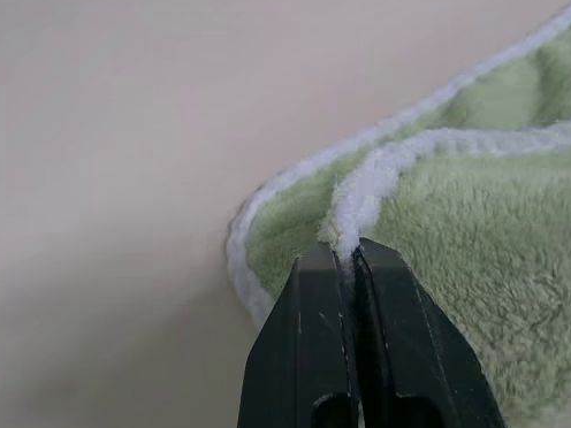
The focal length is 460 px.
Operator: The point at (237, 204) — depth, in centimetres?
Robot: It's 16.8 cm away.
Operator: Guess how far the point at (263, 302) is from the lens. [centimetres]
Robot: I'd estimate 14.1 cm.
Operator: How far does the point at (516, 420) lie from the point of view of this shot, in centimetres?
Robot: The camera is 8.4 cm from the point at (516, 420).
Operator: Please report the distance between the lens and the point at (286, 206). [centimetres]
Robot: Approximately 15.7 cm.
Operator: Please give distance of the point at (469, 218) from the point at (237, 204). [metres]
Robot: Around 0.085 m, point to point.
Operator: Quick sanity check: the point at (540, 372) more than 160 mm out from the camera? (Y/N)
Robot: N
